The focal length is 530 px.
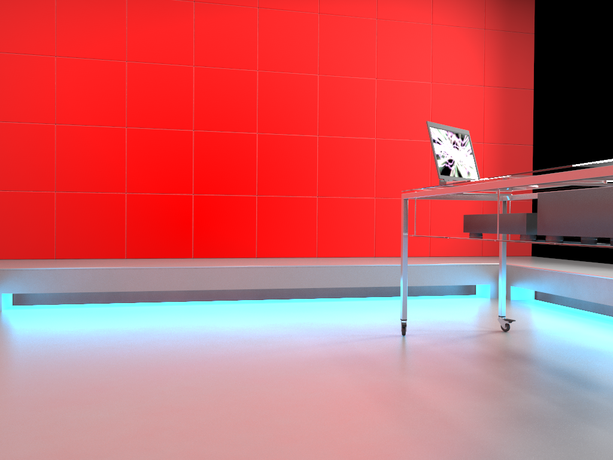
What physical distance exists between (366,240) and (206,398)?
300 centimetres

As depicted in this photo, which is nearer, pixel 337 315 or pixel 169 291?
pixel 337 315

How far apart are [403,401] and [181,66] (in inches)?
131

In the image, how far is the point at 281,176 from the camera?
14.1 feet

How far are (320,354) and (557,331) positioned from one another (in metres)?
1.30

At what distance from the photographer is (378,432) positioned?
135 centimetres

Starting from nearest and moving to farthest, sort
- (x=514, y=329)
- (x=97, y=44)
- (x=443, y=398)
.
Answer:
(x=443, y=398) < (x=514, y=329) < (x=97, y=44)

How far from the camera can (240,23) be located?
4.21 metres

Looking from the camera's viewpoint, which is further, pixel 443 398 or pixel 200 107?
pixel 200 107

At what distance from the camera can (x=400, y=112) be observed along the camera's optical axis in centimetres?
451

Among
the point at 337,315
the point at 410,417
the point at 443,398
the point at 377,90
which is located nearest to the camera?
the point at 410,417

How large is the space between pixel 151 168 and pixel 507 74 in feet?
10.4

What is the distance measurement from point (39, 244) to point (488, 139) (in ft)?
12.3

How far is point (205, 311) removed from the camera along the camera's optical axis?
10.4 feet

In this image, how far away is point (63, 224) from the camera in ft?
13.0

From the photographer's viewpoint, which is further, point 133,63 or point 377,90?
point 377,90

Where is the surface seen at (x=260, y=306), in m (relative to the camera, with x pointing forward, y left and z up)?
(3.38, 0.29, -0.49)

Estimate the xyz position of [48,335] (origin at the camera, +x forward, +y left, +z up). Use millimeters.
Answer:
(2464, 1196, -490)

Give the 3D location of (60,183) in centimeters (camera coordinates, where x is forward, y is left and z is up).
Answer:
(394, 183, 34)

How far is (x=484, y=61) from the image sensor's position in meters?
4.67

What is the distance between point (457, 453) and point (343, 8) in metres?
3.94

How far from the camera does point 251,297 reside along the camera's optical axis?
144 inches

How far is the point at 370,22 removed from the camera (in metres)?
4.44
